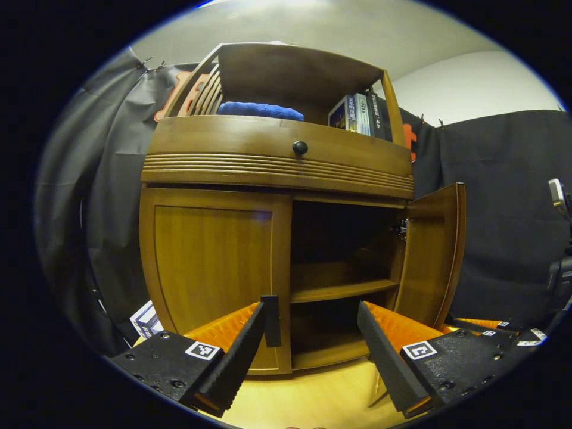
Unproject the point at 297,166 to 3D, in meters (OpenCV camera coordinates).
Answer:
(0.018, -0.092, 0.314)

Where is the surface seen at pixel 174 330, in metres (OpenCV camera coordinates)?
(-0.260, 0.285, 0.292)

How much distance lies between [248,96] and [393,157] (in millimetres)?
684

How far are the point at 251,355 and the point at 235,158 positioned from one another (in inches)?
11.72

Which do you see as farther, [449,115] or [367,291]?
[449,115]

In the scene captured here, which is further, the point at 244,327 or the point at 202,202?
the point at 202,202

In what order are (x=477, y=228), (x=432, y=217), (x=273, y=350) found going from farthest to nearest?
(x=477, y=228)
(x=273, y=350)
(x=432, y=217)

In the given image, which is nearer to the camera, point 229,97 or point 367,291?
point 367,291

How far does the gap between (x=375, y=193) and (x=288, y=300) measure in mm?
287

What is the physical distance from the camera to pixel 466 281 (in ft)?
1.707

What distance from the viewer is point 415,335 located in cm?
7.4

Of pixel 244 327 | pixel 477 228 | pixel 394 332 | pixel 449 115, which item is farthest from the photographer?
pixel 449 115

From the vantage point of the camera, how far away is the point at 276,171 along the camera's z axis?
1.006 ft

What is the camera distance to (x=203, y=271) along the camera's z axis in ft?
0.980

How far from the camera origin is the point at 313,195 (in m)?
0.327

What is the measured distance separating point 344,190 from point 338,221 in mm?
336

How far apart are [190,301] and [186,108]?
0.827m

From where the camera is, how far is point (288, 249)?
325mm

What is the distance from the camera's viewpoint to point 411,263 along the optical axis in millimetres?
327

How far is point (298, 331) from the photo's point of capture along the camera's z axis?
1.794 feet

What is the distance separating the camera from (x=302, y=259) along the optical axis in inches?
24.88

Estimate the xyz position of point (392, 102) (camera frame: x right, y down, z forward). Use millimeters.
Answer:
(286, -367, 387)

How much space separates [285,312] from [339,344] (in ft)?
1.034
